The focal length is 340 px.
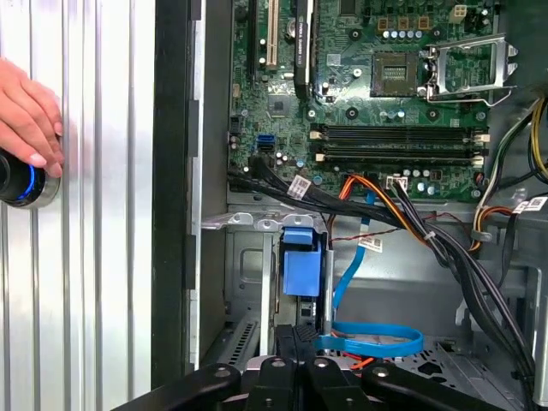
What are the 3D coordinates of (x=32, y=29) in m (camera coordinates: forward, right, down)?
(0.385, -0.276, -0.208)

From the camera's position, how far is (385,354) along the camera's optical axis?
194 mm

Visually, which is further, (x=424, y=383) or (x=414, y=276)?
(x=414, y=276)

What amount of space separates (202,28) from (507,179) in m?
0.31

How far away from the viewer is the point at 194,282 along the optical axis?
19.8 cm

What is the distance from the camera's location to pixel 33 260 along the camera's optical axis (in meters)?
0.40

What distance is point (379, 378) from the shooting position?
0.11m

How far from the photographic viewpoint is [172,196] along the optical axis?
190 mm

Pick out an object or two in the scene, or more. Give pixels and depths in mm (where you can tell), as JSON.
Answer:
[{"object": "round blue-lit button", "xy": [18, 179], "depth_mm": 352}, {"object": "looped blue data cable", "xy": [368, 347]}]

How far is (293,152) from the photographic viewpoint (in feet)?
1.11

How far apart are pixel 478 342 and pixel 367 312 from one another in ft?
0.35

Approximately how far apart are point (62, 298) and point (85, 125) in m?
0.20

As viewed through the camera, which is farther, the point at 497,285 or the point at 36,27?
the point at 36,27

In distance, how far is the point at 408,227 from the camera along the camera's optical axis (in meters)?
0.28

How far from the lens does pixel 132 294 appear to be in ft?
1.27

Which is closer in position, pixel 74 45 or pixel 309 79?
pixel 309 79

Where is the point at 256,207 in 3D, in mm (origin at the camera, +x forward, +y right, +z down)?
(354, -17, -3)

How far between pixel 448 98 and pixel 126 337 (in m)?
0.42
